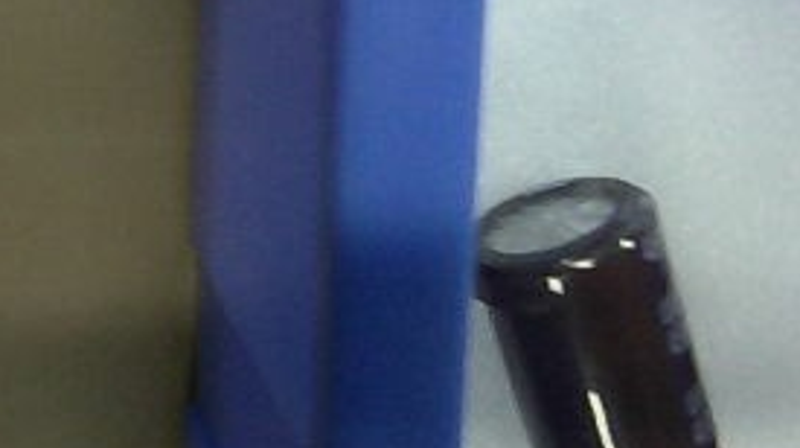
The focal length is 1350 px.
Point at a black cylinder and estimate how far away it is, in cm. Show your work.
Position in the image: (580, 298)
Endpoints: (513, 386), (687, 339)
Size in the image = sqrt((687 - 513)^2 + (386 - 339)^2) = 180 px
Real size ≈ 2.9 cm
Distance = focal length * real size / size in the image = 1350 * 2.9 / 180 = 21.8 cm
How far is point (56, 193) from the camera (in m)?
0.239
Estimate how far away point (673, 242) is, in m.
0.247
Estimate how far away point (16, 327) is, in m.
0.242
